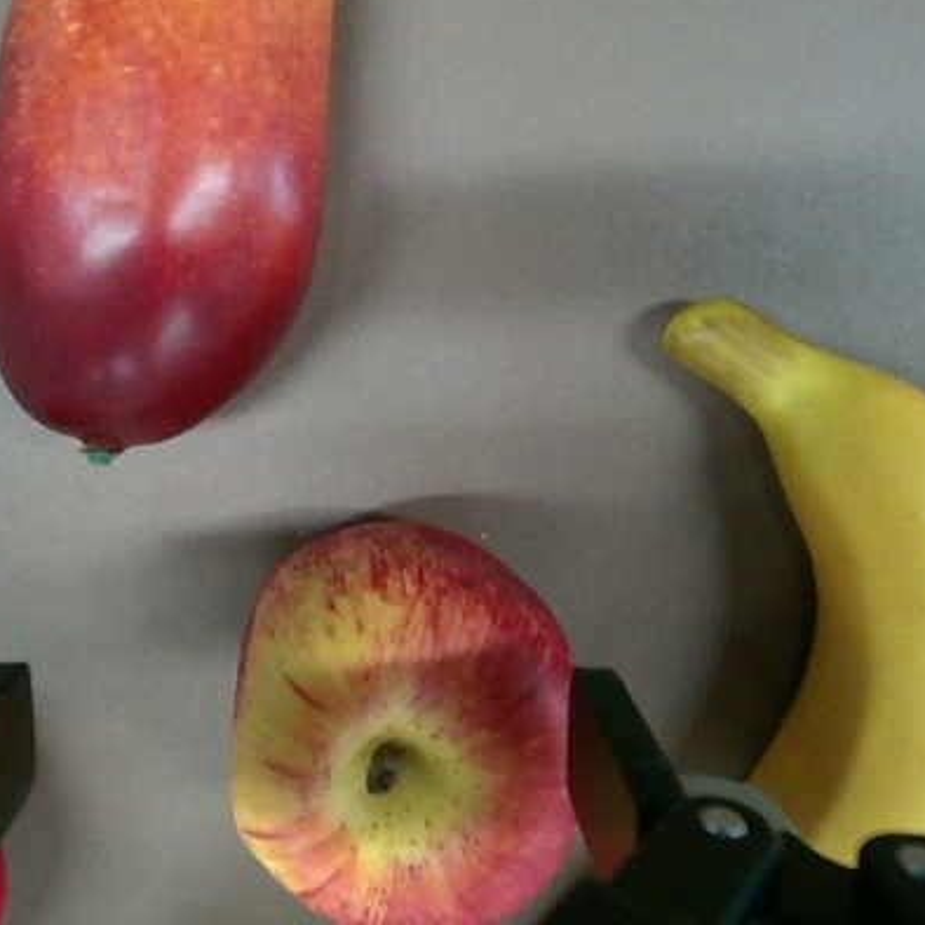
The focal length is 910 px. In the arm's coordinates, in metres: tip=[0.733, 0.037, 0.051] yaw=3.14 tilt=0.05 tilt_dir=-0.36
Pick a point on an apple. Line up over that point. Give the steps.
Apple: pixel (404, 717)
Spot straight below the gripper: (300, 715)
Offset right in the picture: about 0.019 m
Offset up in the picture: about 0.003 m
Picture right, in the arm's axes = (cos(yaw), sin(yaw)) = (cos(3.14), sin(3.14)) = (-1.000, 0.002)
Picture up, in the arm's axes = (-sin(yaw), cos(yaw)) = (-0.002, -1.000)
Move = offset right * picture right + offset up * picture up = 0.019 * (-1.000, 0.002) + 0.003 * (-0.002, -1.000) = (-0.019, -0.003) m
Target = tip + move = (0.733, 0.037) + (-0.019, -0.003) = (0.714, 0.034) m
Distance to move = sqrt((-0.019)^2 + (-0.003)^2) = 0.019 m
Lined up already (within 0.02 m)? 0.019 < 0.02, so yes
